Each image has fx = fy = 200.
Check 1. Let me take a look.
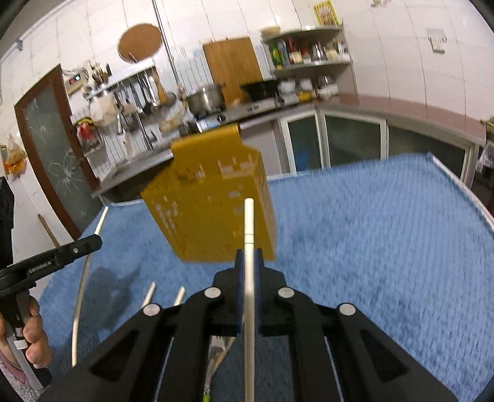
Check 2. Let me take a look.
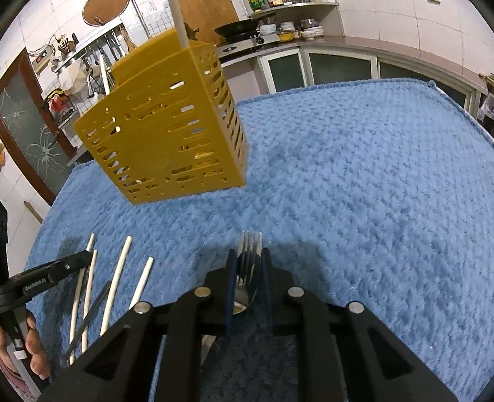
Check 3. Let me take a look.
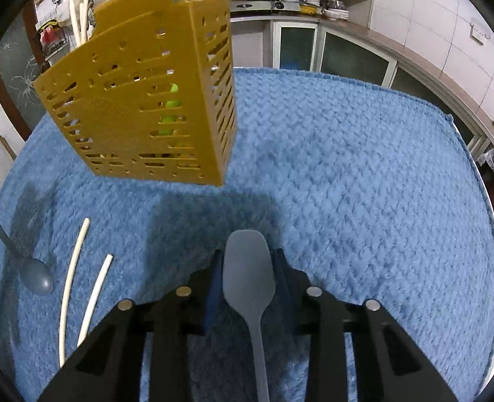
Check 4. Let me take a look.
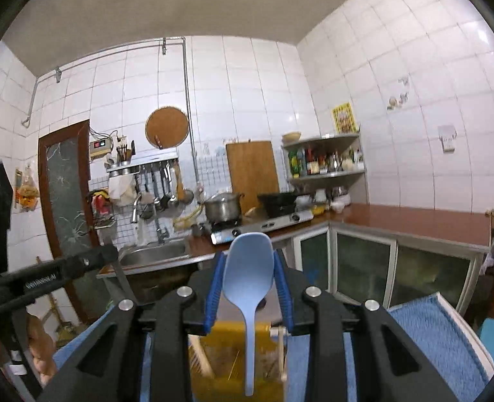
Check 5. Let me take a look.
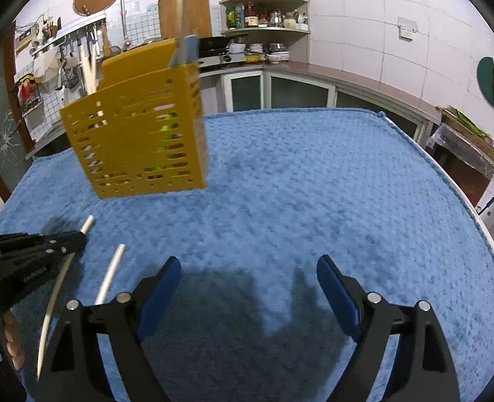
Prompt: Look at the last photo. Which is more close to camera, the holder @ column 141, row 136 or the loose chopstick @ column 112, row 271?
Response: The loose chopstick.

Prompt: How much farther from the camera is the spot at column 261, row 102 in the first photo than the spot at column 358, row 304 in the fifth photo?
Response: 107.1 centimetres.

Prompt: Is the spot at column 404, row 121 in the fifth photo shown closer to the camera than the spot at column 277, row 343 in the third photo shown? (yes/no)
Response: No.

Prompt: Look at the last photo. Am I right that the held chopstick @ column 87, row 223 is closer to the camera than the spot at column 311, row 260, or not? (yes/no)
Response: No.

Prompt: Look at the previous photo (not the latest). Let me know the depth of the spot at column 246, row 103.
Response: 168.9 centimetres.

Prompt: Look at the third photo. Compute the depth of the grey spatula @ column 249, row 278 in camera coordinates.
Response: 11.1 centimetres.

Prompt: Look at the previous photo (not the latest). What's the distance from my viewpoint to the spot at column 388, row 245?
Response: 85.0 centimetres.

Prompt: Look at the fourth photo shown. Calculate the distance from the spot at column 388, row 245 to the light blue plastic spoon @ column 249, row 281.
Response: 107.3 centimetres.

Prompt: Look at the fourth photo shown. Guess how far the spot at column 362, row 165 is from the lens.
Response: 150.6 centimetres.

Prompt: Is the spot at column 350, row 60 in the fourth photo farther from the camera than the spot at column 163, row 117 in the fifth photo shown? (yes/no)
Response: Yes.

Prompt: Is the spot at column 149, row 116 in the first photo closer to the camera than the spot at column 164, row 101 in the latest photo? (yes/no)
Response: No.

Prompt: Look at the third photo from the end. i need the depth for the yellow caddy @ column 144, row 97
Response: 8.9 centimetres.

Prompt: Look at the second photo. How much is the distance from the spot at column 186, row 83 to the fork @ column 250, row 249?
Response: 12.1 centimetres.

